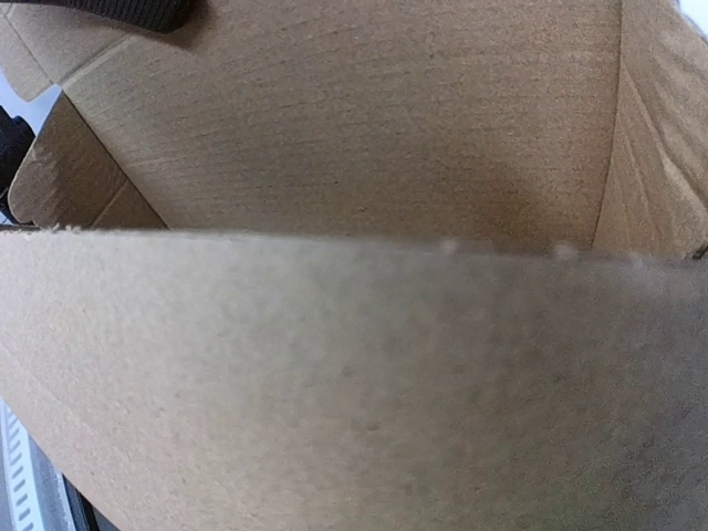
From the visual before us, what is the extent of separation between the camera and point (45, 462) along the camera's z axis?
0.550 ft

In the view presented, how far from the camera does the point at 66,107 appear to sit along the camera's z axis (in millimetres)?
103

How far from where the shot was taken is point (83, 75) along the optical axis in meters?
0.091

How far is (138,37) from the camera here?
0.077 meters

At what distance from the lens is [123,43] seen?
7.9cm

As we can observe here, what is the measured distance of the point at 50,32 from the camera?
7.7 cm

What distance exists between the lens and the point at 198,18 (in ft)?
0.232
